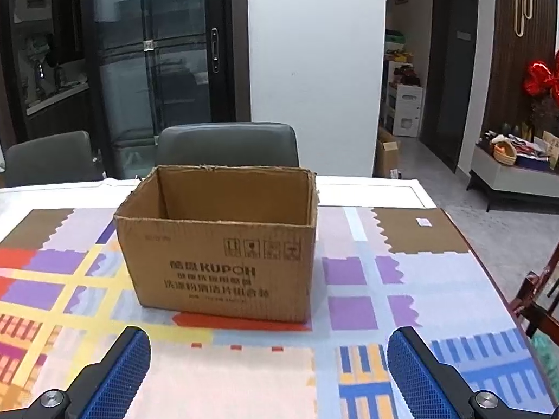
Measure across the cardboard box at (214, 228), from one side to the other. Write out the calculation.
Real size ≈ 20.5 cm
Opposite edges: (208, 312), (219, 167)
Size in the image = sqrt((219 - 208)^2 + (312 - 167)^2) = 145 px
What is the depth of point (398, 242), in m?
0.571
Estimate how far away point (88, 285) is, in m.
0.485
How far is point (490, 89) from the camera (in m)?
1.939
